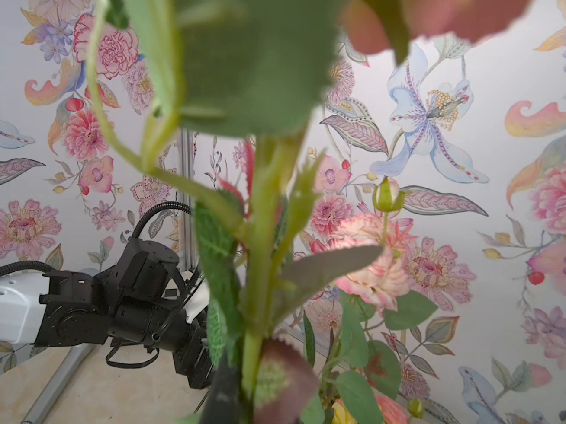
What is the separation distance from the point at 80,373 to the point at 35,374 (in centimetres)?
10.2

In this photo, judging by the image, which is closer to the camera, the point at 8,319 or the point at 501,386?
the point at 8,319

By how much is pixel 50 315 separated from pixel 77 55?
0.587m

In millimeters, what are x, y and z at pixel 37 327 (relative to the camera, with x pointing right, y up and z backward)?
(-273, -120, -296)

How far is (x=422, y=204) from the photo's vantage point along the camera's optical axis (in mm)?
599

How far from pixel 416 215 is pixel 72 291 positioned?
592 mm

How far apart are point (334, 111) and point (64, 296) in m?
0.573

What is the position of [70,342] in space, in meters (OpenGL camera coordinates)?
(-0.251, -0.143, -0.319)

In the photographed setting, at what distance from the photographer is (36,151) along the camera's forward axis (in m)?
0.592

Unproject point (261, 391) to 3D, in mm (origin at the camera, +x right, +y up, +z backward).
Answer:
(-6, -41, -75)

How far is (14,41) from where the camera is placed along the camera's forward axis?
0.504 m

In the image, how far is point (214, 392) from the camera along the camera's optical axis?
7.3 cm

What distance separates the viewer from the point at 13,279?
0.301m

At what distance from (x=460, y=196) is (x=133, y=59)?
0.813 meters

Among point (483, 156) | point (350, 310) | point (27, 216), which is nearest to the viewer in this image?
point (350, 310)

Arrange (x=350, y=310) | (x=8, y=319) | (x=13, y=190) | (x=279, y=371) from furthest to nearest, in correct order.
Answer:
(x=13, y=190) → (x=8, y=319) → (x=350, y=310) → (x=279, y=371)

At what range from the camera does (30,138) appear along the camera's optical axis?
57.4 centimetres

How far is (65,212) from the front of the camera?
68.1 centimetres

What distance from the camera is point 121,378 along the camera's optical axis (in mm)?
642

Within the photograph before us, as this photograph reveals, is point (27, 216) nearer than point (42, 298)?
No

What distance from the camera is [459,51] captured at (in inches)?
19.94

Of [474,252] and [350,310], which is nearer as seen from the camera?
[350,310]

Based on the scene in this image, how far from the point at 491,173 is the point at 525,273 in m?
0.164
